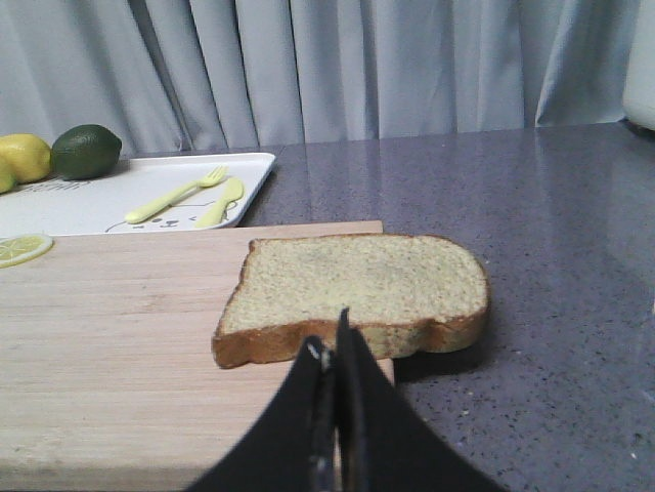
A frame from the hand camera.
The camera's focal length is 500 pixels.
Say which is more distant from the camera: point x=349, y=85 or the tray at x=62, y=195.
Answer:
point x=349, y=85
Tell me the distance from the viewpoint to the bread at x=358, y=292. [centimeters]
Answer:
26.4
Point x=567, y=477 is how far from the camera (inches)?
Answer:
7.6
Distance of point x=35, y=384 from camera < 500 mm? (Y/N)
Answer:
Y.
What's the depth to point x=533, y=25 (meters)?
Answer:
0.685
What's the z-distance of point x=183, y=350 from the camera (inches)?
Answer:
10.3
